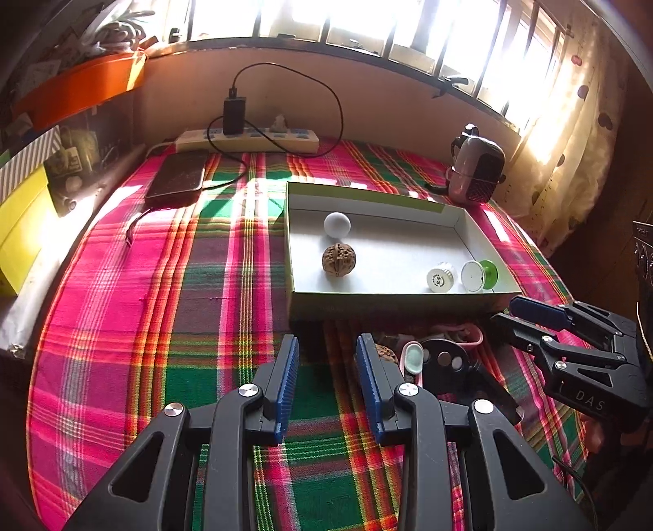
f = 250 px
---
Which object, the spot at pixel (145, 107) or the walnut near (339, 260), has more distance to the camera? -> The spot at pixel (145, 107)
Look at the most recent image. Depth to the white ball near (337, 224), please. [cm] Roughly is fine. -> Around 24 centimetres
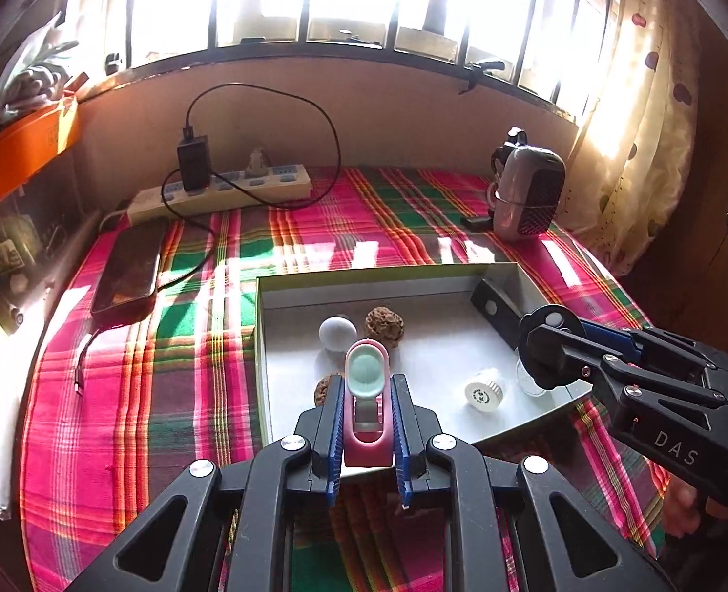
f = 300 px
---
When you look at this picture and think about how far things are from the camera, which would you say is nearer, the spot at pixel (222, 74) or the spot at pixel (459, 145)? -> The spot at pixel (222, 74)
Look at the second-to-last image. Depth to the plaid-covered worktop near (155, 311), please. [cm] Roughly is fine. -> Around 16 centimetres
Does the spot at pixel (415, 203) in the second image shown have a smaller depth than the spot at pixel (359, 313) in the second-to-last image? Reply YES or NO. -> NO
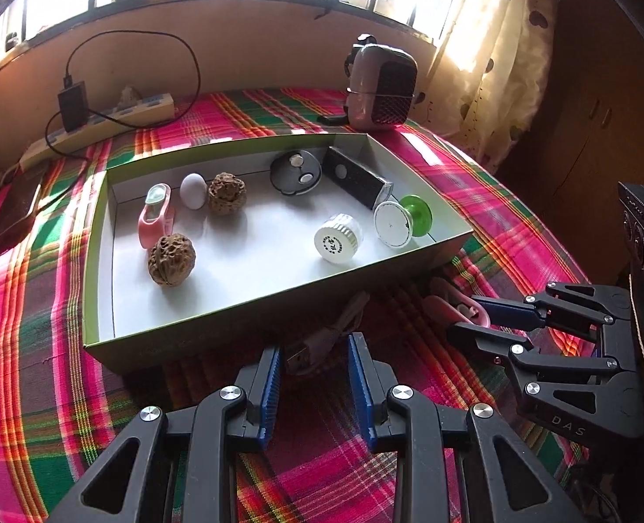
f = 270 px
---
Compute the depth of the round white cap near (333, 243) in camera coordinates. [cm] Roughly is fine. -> Around 16 centimetres
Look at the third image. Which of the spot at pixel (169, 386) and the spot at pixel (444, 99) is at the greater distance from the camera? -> The spot at pixel (444, 99)
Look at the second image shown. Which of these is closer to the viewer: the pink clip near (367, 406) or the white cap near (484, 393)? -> The pink clip
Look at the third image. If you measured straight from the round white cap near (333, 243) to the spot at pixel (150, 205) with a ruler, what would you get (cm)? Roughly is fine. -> Around 12 centimetres
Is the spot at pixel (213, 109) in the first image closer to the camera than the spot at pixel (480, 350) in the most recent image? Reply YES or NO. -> NO
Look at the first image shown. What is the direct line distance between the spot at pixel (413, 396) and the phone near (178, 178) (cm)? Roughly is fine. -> Around 34 centimetres
